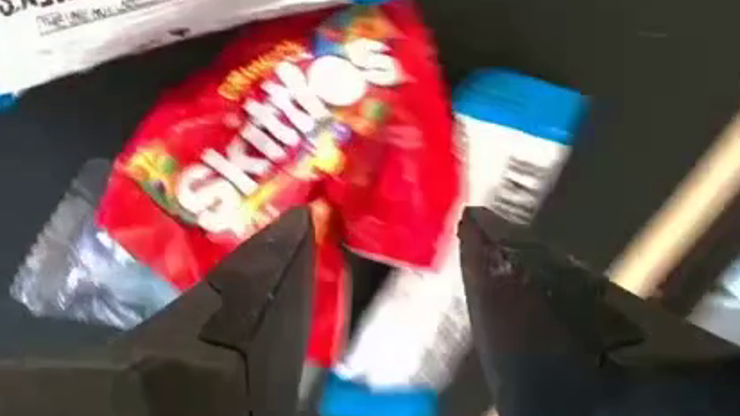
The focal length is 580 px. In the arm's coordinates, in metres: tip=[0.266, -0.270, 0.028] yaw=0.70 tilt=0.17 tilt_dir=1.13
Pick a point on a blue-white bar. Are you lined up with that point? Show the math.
Blue-white bar: at (497, 160)
Where the gripper would land: (377, 205)
Offset right in the picture ~ 0.028 m
Offset up in the picture ~ 0.007 m
Picture right, in the arm's axes = (cos(yaw), sin(yaw)) = (cos(0.70), sin(0.70)) = (0.765, 0.644)
Picture up, in the arm's axes = (-sin(yaw), cos(yaw)) = (-0.644, 0.765)
Move = offset right * picture right + offset up * picture up = 0.028 * (0.765, 0.644) + 0.007 * (-0.644, 0.765) = (0.017, 0.023) m
New position = tip + move = (0.266, -0.270) + (0.017, 0.023) = (0.283, -0.247) m
Length of the move = sqrt(0.017**2 + 0.023**2) = 0.029 m
Lined up (within 0.02 m)? 0.029 >= 0.02, so no
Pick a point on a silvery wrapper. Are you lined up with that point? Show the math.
Silvery wrapper: at (72, 268)
Where the gripper would land: (377, 205)
Offset right in the picture ~ -0.069 m
Offset up in the picture ~ -0.018 m
Picture right, in the arm's axes = (cos(yaw), sin(yaw)) = (cos(0.70), sin(0.70)) = (0.765, 0.644)
Picture up, in the arm's axes = (-sin(yaw), cos(yaw)) = (-0.644, 0.765)
Move = offset right * picture right + offset up * picture up = -0.069 * (0.765, 0.644) + (-0.018) * (-0.644, 0.765) = (-0.041, -0.058) m
New position = tip + move = (0.266, -0.270) + (-0.041, -0.058) = (0.225, -0.328) m
Length of the move = sqrt((-0.041)**2 + (-0.058)**2) = 0.071 m
Lined up (within 0.02 m)? 0.071 >= 0.02, so no
